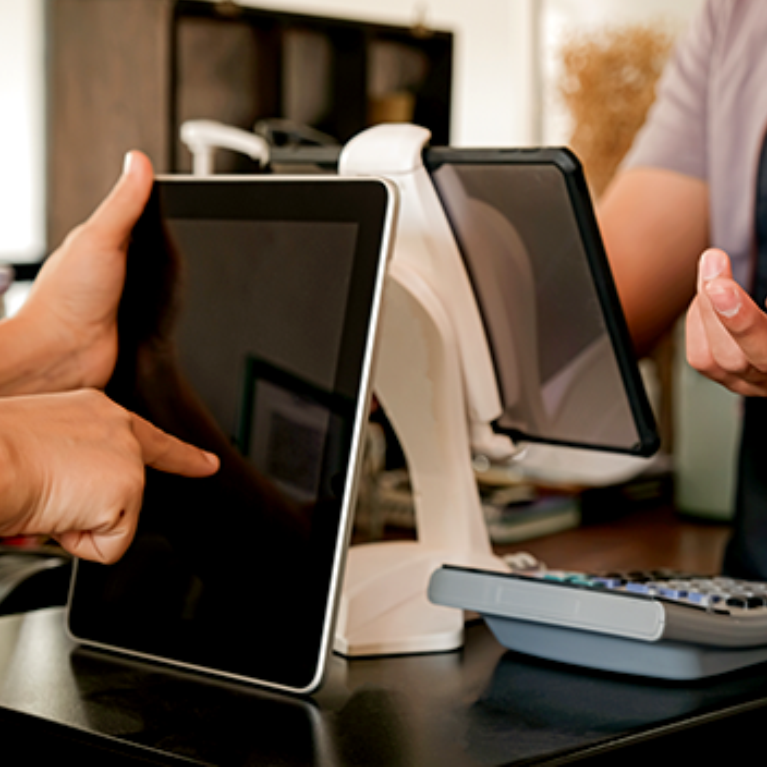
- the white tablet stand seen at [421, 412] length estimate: 27.7 centimeters.
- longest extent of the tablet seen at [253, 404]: 25.4 centimeters.
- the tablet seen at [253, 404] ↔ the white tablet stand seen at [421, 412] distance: 11.0 centimeters.
